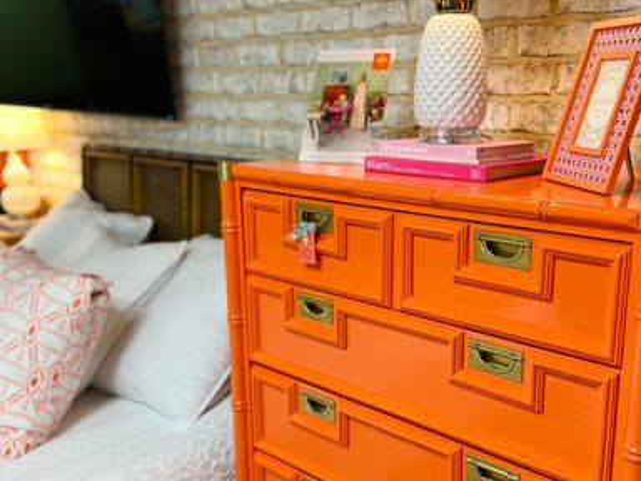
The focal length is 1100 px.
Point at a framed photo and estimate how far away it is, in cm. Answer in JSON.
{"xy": [606, 101], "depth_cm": 177.5}
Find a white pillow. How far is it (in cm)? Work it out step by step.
Pixel: (177, 341)
Opposite edges: (149, 405), (219, 239)
Apparent span = √((219 − 149)² + (405 − 239)²) = 180 px
Actual span ≈ 41.9 cm
Depth = focal length × actual span ÷ apparent span = 1100 × 41.9 ÷ 180 = 256.1 cm
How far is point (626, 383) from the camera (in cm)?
162.9
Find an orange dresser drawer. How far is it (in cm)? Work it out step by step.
Pixel: (448, 378)
Opposite edges: (251, 314), (611, 435)
Apparent span = √((611 − 251)² + (435 − 314)²) = 380 px
Actual span ≈ 63.9 cm
Depth = focal length × actual span ÷ apparent span = 1100 × 63.9 ÷ 380 = 185.0 cm
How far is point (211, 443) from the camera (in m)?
2.390
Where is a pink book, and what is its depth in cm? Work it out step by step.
Pixel: (456, 167)
Opposite edges: (366, 166), (543, 167)
Apparent span = √((543 − 366)² + (167 − 166)²) = 177 px
Actual span ≈ 30.7 cm
Depth = focal length × actual span ÷ apparent span = 1100 × 30.7 ÷ 177 = 190.8 cm
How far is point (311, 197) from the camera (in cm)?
201.7
